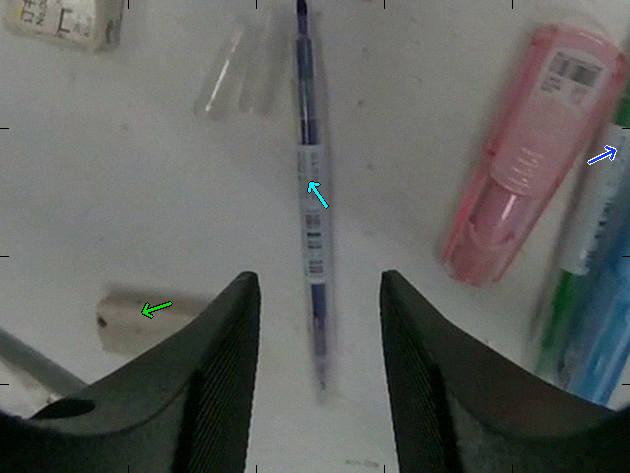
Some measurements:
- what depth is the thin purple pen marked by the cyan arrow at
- 21.2 cm
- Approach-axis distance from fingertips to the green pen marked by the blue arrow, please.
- 4.7 cm
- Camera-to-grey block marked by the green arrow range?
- 23.2 cm
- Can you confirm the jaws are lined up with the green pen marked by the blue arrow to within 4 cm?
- no
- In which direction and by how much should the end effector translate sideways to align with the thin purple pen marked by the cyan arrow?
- 0.4 cm left
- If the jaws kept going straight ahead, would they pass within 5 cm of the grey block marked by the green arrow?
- no
